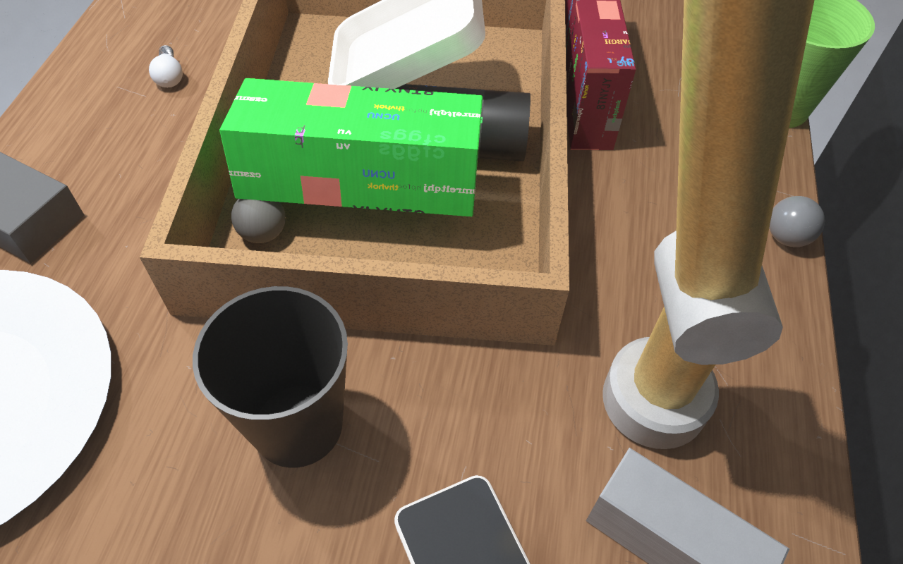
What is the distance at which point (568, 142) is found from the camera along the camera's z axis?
2.285ft

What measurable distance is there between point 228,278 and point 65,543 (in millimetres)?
201

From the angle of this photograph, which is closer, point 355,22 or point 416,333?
point 416,333

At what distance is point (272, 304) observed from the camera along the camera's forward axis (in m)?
0.47

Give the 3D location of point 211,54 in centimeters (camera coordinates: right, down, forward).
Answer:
(-24.7, -23.4, 75.8)

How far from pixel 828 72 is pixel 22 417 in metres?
0.70

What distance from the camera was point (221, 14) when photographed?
0.80 m

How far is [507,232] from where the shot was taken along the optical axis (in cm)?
62.9

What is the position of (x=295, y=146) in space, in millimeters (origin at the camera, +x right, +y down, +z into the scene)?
(-115, -100, 545)

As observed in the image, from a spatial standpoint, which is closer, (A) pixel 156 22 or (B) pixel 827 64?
(B) pixel 827 64

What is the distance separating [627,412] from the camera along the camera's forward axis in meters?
0.50

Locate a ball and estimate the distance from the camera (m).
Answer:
(796, 221), 0.599 m

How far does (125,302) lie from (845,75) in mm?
2022

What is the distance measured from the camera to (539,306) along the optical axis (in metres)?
0.53

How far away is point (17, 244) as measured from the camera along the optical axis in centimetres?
58.2

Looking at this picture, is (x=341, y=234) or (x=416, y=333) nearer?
(x=416, y=333)

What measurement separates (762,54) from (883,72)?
2.446 ft

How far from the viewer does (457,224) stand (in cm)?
63.2
